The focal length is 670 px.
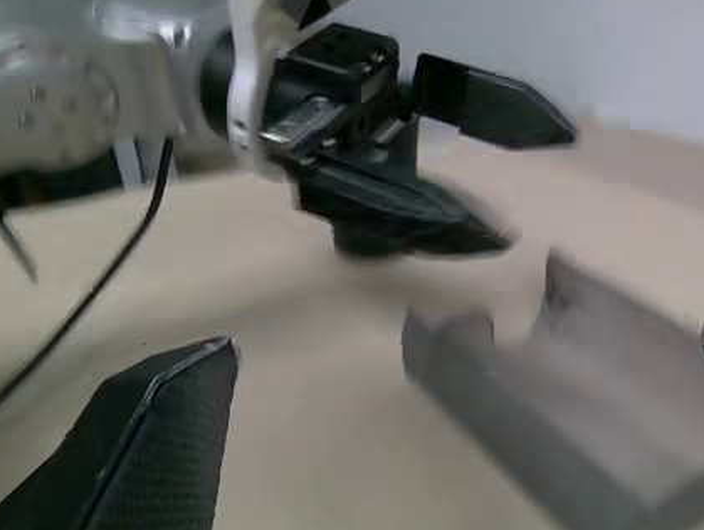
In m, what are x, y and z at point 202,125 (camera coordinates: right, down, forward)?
(-0.063, -0.059, 0.294)

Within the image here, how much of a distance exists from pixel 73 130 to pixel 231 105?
0.218ft

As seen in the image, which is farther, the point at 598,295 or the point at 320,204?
the point at 598,295

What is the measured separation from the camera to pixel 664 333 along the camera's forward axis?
29.2 cm

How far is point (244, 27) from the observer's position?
0.248 m

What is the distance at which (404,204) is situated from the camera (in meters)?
0.232

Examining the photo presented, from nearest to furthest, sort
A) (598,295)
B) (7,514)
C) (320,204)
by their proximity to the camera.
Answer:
(7,514) < (320,204) < (598,295)

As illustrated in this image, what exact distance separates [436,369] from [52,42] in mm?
201

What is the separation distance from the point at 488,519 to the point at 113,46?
23.3 centimetres

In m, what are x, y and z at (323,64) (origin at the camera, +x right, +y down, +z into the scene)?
(-0.011, -0.079, 0.272)

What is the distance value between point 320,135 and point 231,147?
5.4cm

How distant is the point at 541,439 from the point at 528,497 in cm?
2.8

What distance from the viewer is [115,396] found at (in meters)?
0.074

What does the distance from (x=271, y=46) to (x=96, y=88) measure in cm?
7.7

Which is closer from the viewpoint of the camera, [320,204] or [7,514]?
[7,514]

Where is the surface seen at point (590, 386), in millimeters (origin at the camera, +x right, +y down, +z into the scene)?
(117, 59, 313)

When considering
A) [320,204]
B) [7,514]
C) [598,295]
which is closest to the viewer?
[7,514]

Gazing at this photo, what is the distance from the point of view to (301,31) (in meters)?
0.277

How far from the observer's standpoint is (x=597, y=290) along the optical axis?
1.042ft

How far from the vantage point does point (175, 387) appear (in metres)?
0.079

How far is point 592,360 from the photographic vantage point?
1.068ft

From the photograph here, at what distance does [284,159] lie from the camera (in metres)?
0.257
